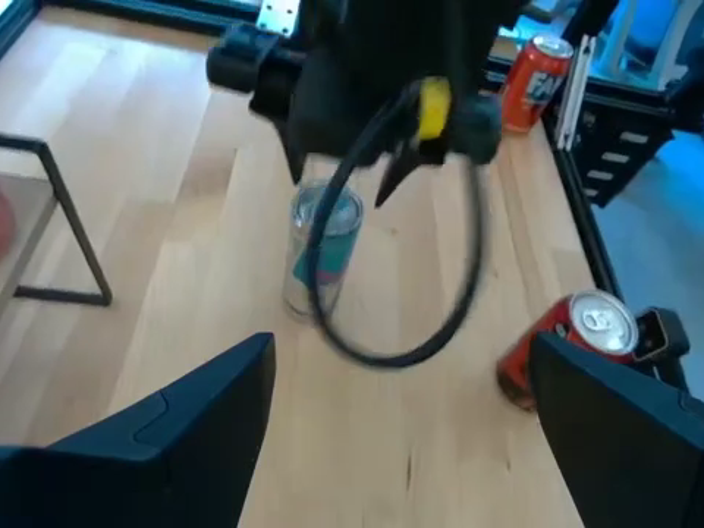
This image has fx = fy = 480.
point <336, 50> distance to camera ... 22.7 cm
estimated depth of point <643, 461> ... 6.8 cm
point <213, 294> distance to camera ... 43.6 cm
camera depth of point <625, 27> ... 172.3 cm
